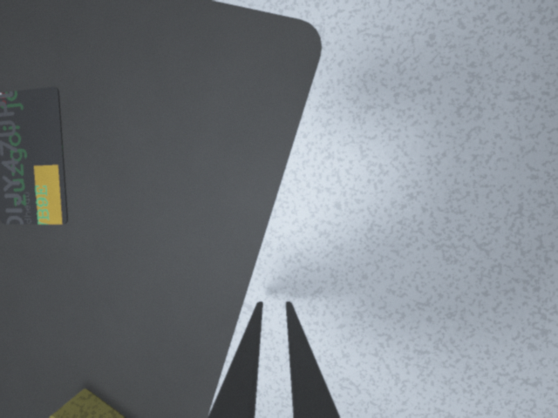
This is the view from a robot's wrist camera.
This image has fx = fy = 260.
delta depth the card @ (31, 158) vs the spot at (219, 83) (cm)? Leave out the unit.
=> 2.4
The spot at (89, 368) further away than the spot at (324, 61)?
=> yes
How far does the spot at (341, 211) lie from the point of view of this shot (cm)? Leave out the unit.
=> 13.4
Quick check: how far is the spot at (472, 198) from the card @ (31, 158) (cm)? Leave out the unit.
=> 25.8
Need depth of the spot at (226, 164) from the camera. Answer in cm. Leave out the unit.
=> 14.3
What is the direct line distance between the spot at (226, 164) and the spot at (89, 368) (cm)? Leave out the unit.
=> 16.4
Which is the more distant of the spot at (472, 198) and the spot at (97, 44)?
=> spot at (97, 44)
